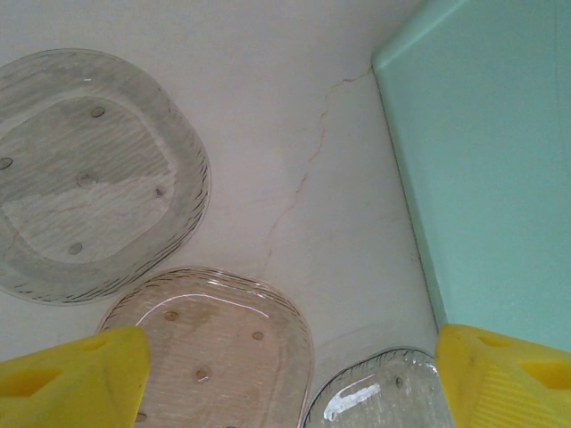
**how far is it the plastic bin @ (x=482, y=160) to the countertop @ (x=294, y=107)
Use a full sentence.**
The Euclidean distance from the plastic bin @ (x=482, y=160) to the countertop @ (x=294, y=107) measures 14.1 centimetres.

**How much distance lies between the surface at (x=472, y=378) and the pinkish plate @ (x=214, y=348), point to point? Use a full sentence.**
A straight line from the surface at (x=472, y=378) to the pinkish plate @ (x=214, y=348) would be 19.8 centimetres long.

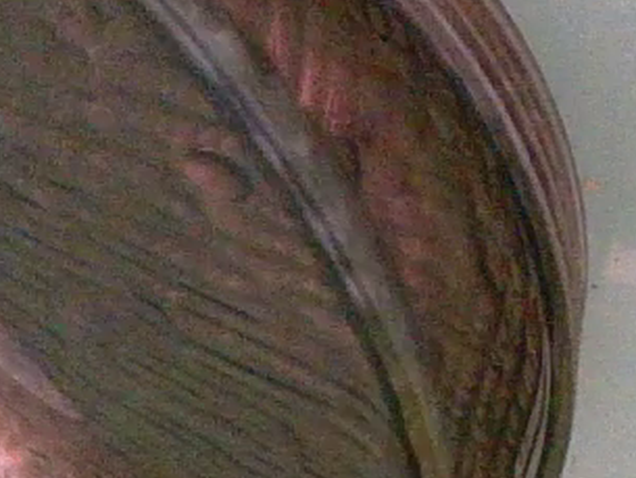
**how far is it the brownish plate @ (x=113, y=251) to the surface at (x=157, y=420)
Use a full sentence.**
The Euclidean distance from the brownish plate @ (x=113, y=251) to the surface at (x=157, y=420) measures 3.0 centimetres.

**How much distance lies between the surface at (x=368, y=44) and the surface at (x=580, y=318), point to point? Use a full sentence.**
A straight line from the surface at (x=368, y=44) to the surface at (x=580, y=318) would be 5.3 centimetres long.

